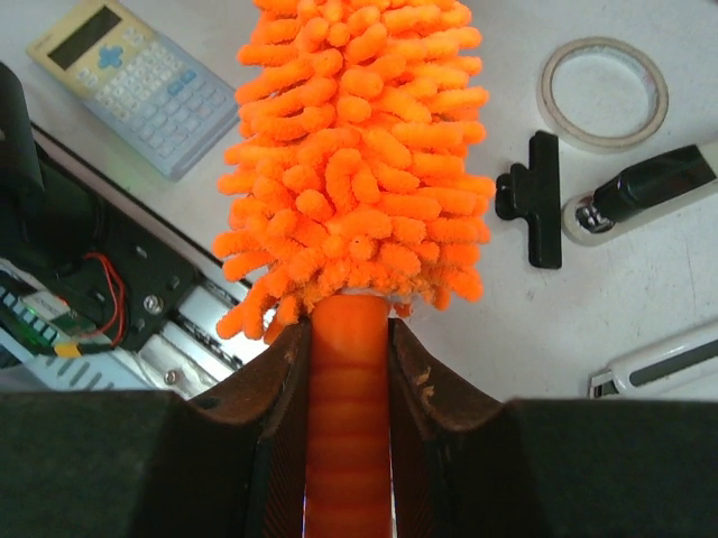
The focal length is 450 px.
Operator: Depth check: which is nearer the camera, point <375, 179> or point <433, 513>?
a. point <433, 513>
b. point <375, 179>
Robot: a
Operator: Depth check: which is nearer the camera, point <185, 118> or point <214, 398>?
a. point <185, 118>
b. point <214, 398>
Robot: b
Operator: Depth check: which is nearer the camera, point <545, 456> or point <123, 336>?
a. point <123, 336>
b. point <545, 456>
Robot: b
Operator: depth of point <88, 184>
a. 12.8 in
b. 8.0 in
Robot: a
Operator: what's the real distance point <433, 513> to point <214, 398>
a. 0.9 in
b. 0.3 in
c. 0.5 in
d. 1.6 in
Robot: d
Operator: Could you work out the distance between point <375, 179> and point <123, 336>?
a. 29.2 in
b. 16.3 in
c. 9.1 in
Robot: c
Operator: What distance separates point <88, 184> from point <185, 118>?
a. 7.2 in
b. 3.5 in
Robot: b
